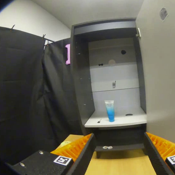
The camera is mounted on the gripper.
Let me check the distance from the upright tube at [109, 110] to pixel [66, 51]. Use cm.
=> 103.6 centimeters
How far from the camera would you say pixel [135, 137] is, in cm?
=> 55.1 centimeters
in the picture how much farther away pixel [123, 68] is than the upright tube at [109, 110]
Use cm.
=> 18.0 centimeters
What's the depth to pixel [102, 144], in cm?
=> 56.3 centimeters
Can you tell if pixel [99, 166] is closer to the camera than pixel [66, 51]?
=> yes
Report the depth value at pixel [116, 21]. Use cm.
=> 46.6 centimeters
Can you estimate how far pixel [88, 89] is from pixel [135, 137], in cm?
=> 47.3 centimeters
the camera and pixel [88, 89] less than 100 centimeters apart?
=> yes
